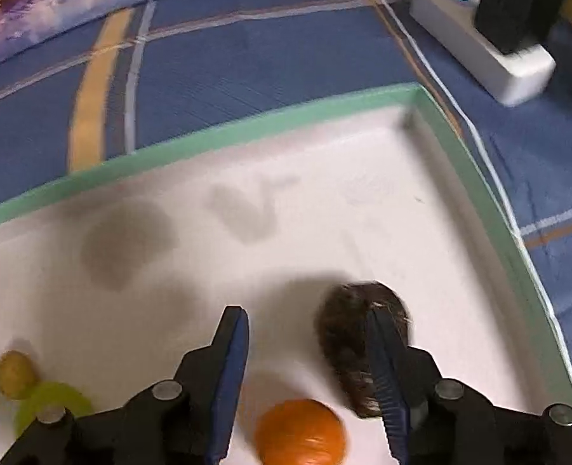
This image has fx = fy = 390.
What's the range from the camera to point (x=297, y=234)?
0.190 meters
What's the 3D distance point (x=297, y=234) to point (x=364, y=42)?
0.155 meters
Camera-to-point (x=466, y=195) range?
0.175 meters
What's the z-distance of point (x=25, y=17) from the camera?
0.284 meters
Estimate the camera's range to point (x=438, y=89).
0.225 meters
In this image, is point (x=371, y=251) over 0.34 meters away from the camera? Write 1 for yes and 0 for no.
0
